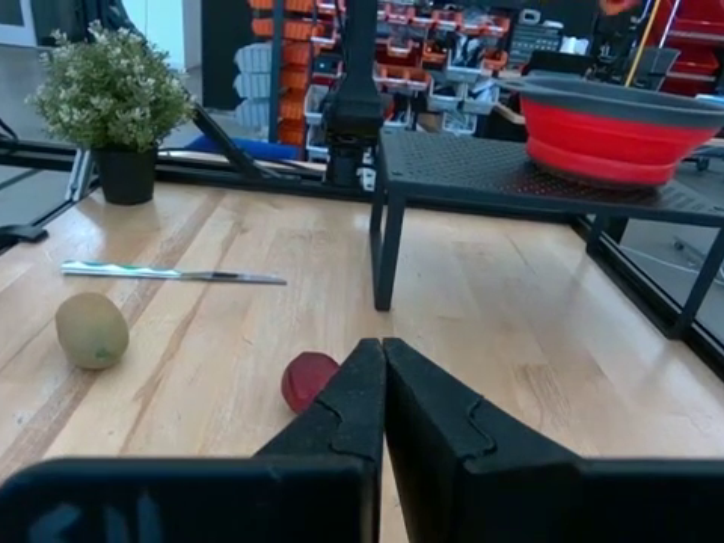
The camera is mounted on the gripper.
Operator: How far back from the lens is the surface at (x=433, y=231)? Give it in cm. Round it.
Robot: Approx. 70 cm
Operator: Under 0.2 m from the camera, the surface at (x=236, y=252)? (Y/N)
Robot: N
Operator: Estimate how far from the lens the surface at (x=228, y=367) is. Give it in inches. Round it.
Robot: Approx. 15 in
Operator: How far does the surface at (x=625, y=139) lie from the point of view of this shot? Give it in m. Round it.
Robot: Approx. 0.44 m
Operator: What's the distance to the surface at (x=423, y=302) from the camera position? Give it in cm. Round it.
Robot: Approx. 52 cm
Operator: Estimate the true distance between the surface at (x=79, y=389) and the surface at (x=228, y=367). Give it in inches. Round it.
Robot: Approx. 4 in
